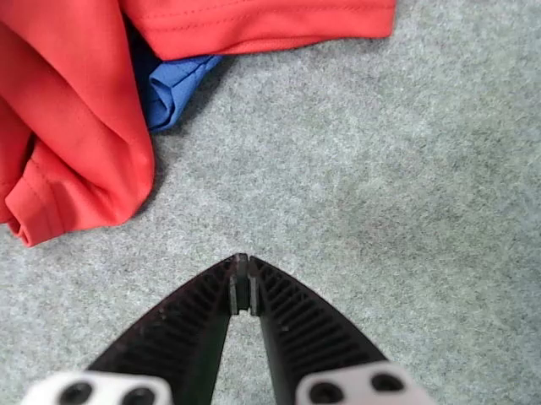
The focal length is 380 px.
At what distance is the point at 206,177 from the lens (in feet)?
0.605

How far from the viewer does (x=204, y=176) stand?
0.605 feet

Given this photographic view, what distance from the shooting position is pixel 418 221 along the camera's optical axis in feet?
0.604

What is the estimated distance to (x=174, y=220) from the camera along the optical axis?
0.189 m

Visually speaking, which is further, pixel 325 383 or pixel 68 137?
pixel 68 137

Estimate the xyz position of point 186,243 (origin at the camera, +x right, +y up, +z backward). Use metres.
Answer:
(-0.037, -0.022, -0.190)

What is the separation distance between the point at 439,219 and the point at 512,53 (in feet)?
0.262

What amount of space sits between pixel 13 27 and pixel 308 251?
148mm

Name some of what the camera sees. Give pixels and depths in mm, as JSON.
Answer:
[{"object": "red shirt", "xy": [77, 126], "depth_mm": 155}, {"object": "blue shirt", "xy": [173, 84], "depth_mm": 159}]

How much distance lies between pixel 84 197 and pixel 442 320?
0.593ft

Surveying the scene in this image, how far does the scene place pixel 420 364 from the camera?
19.7 cm

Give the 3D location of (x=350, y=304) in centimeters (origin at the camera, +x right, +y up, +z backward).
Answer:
(4.4, -5.3, -19.2)

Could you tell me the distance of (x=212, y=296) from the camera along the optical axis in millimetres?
110

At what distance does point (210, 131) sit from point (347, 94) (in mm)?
65

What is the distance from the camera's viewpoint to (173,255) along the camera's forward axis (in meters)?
0.192

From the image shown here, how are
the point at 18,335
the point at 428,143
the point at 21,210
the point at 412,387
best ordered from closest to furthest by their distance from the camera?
the point at 412,387 < the point at 21,210 < the point at 428,143 < the point at 18,335

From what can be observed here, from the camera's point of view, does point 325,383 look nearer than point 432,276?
Yes

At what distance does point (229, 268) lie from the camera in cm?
12.5
